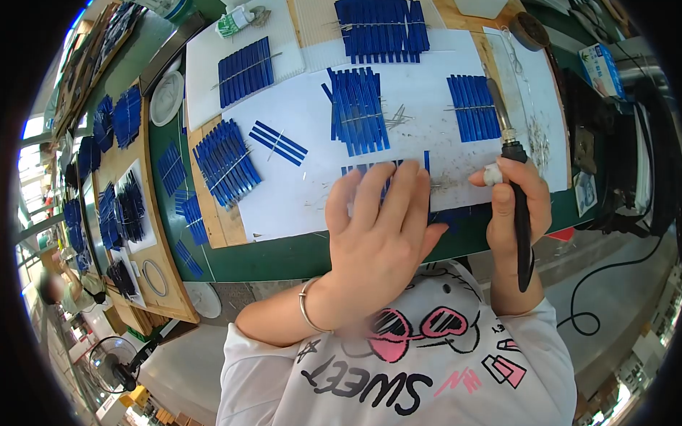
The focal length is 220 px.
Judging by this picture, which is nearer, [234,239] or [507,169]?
[507,169]

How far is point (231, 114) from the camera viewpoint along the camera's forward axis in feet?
0.698

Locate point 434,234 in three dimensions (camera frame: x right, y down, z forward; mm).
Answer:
(92, 22, 206)

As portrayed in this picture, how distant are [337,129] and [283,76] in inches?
3.28

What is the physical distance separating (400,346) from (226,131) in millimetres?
305

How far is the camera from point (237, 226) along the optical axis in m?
0.244

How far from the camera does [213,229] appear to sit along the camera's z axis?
0.253 metres

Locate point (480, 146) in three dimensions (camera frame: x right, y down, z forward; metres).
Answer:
(0.139, -0.068, 0.184)

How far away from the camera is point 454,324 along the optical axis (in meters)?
0.217

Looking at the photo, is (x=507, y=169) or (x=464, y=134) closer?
(x=507, y=169)

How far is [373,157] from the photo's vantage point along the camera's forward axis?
20.4 cm

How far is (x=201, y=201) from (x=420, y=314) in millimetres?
311

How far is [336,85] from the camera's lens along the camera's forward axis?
0.626 ft

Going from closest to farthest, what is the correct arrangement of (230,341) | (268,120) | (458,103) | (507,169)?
(507,169) → (458,103) → (268,120) → (230,341)

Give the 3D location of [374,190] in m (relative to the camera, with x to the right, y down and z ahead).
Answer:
(0.024, -0.016, 0.158)

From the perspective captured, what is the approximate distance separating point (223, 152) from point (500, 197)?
0.272 meters

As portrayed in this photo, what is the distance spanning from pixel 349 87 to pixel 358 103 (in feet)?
0.063

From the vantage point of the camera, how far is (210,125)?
0.720 feet

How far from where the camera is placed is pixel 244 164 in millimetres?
220

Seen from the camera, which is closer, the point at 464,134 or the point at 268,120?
the point at 464,134

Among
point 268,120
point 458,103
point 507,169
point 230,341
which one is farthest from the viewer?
point 230,341

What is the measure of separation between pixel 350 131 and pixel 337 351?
228mm

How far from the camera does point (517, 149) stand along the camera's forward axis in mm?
123
